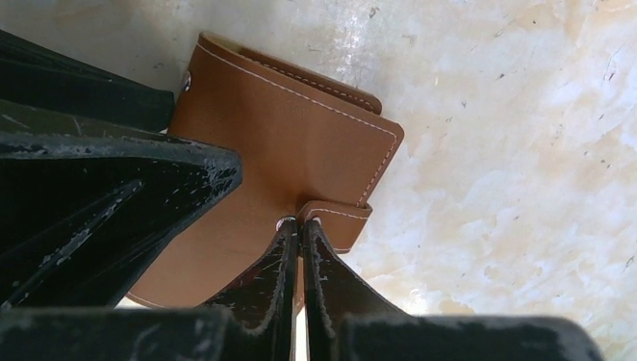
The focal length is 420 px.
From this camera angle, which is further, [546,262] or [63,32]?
[546,262]

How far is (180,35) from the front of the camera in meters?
0.136

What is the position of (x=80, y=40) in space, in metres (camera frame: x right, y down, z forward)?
(-0.077, -0.045, 0.131)

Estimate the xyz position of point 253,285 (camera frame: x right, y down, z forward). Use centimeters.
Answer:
(-1.4, 2.2, 8.7)

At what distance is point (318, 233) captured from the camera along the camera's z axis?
5.02 inches

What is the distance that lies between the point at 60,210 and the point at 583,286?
0.267m

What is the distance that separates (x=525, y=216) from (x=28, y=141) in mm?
208

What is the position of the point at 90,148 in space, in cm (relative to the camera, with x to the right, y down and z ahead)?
(-4.3, -0.6, 7.7)

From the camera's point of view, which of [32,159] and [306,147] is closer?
[32,159]

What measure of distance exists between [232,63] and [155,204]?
0.055 m

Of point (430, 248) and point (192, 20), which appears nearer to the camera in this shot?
point (192, 20)

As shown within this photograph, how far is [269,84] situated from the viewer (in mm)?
137

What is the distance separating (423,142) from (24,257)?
0.468 feet

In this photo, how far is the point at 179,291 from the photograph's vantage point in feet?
0.549

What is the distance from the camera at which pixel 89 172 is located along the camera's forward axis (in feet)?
0.276

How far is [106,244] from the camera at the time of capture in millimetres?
98

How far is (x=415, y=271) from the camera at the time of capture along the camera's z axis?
0.209m

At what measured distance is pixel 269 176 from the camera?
0.151 meters

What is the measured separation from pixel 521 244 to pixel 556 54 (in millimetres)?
97

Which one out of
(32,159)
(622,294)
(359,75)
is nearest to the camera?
(32,159)

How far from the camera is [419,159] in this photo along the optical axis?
0.586 feet

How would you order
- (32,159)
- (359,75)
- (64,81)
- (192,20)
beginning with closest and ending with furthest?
1. (32,159)
2. (64,81)
3. (192,20)
4. (359,75)

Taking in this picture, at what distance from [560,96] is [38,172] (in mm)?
190
